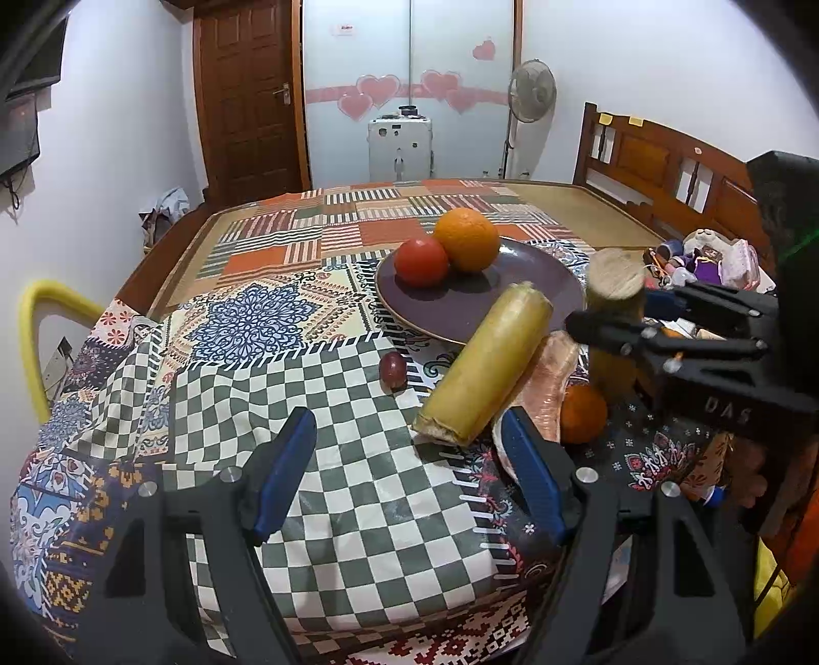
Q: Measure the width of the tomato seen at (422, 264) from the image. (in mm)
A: 49 mm.
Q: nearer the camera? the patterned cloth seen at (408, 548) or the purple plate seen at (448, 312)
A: The patterned cloth.
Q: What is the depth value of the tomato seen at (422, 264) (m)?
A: 0.270 m.
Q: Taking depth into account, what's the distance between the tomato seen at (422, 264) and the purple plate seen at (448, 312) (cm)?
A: 4.8 cm.
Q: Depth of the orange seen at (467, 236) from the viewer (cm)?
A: 27.3 cm.
